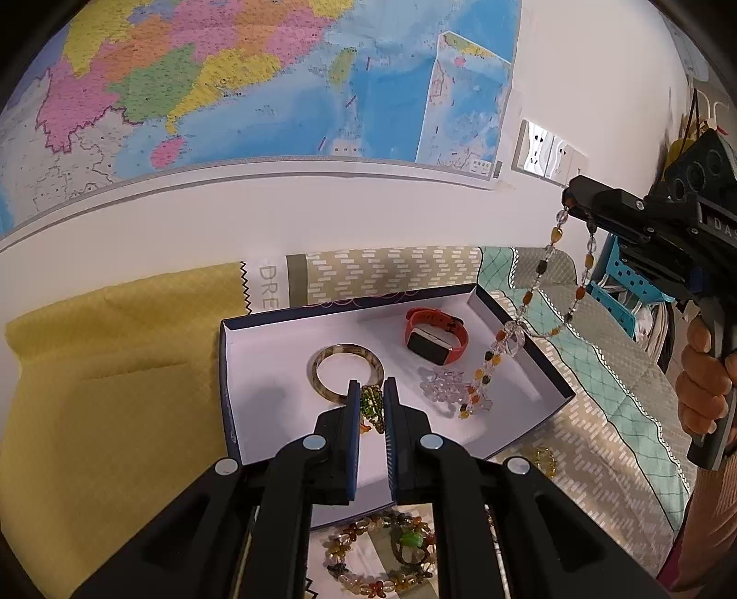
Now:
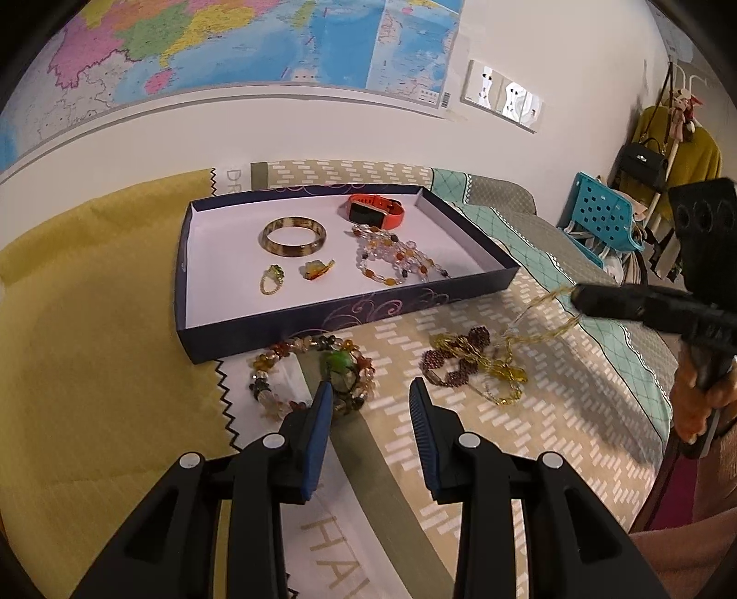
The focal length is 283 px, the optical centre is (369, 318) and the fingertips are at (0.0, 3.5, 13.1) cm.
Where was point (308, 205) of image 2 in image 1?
[359, 325]
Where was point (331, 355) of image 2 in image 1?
[404, 536]
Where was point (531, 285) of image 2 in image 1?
[580, 398]
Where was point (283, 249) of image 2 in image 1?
[339, 399]
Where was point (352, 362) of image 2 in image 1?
[422, 541]
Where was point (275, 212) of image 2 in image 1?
[321, 332]
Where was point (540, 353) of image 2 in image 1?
[582, 483]
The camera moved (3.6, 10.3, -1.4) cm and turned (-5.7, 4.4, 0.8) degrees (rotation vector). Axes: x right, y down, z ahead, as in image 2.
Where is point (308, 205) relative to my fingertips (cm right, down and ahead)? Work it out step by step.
In image 1: (359, 325)
Lens distortion: too large to triangulate
Depth by eye ~ 29.8 cm
Right of the camera ~ -6.9 cm
Down from the camera ~ -12.8 cm
From the fingertips = (right, down, depth) - fingertips = (-6.9, -12.8, 29.8) - (0.0, 3.5, 13.1) = (-6.9, -16.3, 16.7) cm
Between the fingers? no
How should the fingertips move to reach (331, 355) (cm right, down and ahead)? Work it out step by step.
In image 1: (404, 536)
Lens distortion: too large to triangulate
Depth by eye ~ 17.0 cm
Right of the camera = (x - centre x) * depth / focal length = (331 - 369) * 17.0 / 283 = -2.3 cm
Down from the camera = (y - centre y) * depth / focal length = (355 - 318) * 17.0 / 283 = 2.2 cm
From the fingertips = (right, down, depth) - fingertips = (-2.3, 2.2, 17.0) - (0.0, 3.5, 13.1) = (-2.3, -1.3, 3.9) cm
Between the fingers? no
